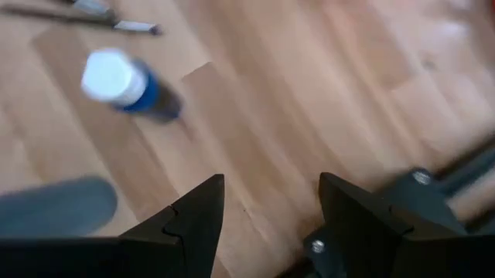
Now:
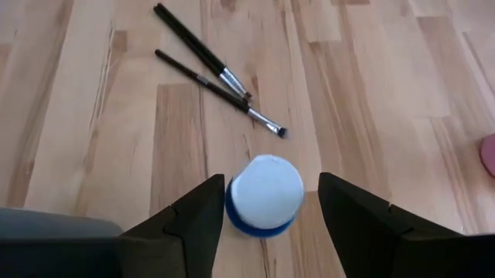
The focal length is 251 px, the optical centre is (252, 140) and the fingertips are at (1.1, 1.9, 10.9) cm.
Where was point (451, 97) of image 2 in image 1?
out of view
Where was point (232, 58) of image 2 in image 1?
out of view
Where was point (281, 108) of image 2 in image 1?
[145, 6]
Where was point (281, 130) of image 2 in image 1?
[154, 27]
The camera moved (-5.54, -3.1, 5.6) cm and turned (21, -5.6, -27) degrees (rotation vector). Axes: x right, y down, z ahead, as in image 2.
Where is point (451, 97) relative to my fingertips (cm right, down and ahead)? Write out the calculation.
Same point in image 1: out of view, so can't triangulate
Estimated depth ≈ 23.1 cm
Right of the camera ≈ 18.5 cm
Down from the camera ≈ -4.0 cm
From the fingertips = (right, down, depth) - fingertips = (18.5, -4.0, 23.1) - (1.1, 1.9, 10.9) = (17.4, -5.9, 12.2) cm
Between the fingers? no
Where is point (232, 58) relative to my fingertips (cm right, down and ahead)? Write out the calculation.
Same point in image 1: out of view, so can't triangulate
Estimated depth ≈ 23.4 cm
Right of the camera = (x - centre x) · depth / focal length = (232 - 252) · 23.4 / 251 = -1.9 cm
Down from the camera = (y - centre y) · depth / focal length = (58 - 140) · 23.4 / 251 = -7.6 cm
From the fingertips = (right, down, depth) - fingertips = (-1.9, -7.6, 23.4) - (1.1, 1.9, 10.9) = (-3.0, -9.5, 12.5) cm
Between the fingers? no
